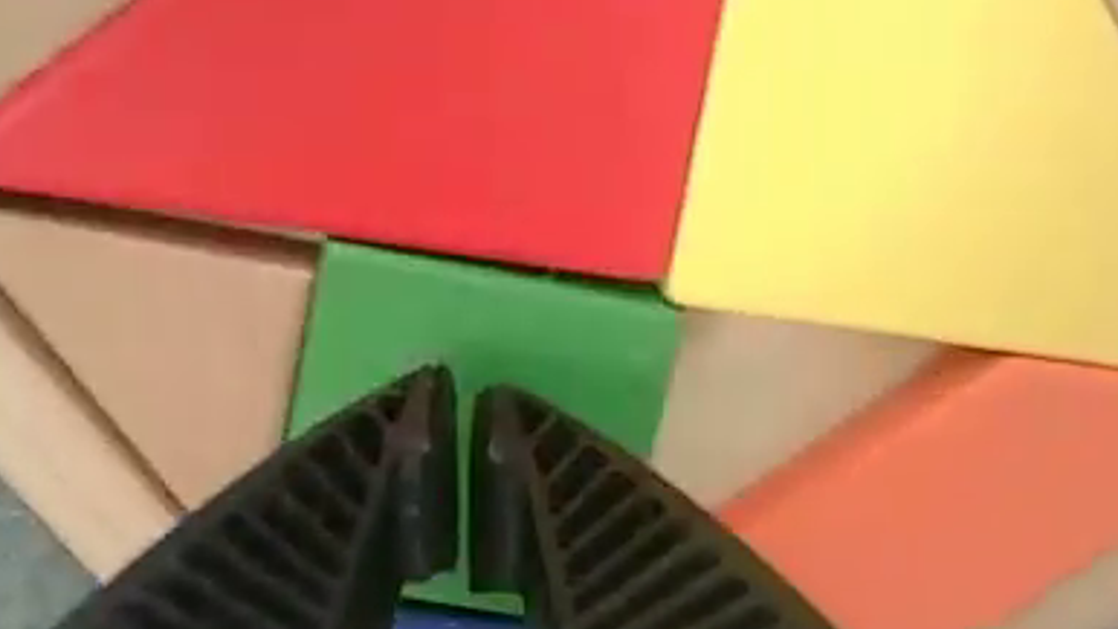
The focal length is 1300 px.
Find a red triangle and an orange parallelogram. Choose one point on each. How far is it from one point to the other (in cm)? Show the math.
Red triangle: at (447, 4), depth ~ 11.6 cm
Orange parallelogram: at (1000, 488), depth ~ 13.4 cm
Gap across the image ~ 7.2 cm
Depth gap = 13.4 - 11.6 = 1.8 cm
Distance = sqrt(gap across the image**2 + depth gap**2) = sqrt(7.2**2 + 1.8**2) = 7.4 cm
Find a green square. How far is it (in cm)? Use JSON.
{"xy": [493, 343], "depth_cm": 12.4}
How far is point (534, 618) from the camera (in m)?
0.105
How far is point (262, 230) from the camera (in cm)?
12.1
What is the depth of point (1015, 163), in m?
0.124
